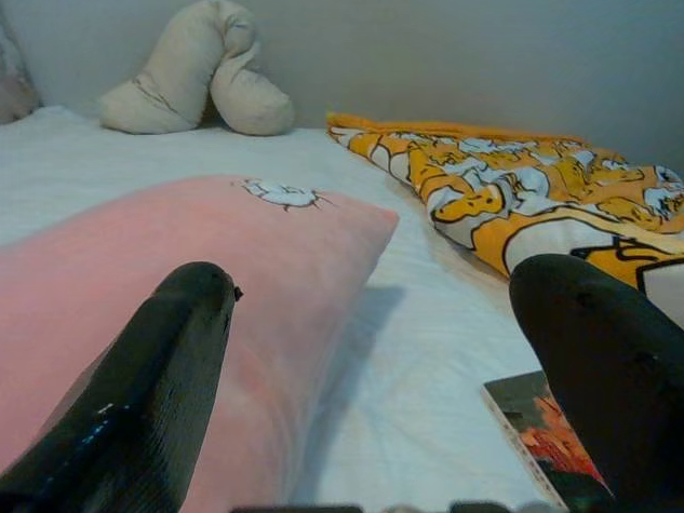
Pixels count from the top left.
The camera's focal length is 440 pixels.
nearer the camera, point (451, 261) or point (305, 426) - point (305, 426)
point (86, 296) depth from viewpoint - 21.0 cm
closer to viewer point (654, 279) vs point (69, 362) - point (69, 362)
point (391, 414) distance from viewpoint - 32.1 cm
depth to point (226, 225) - 28.3 cm
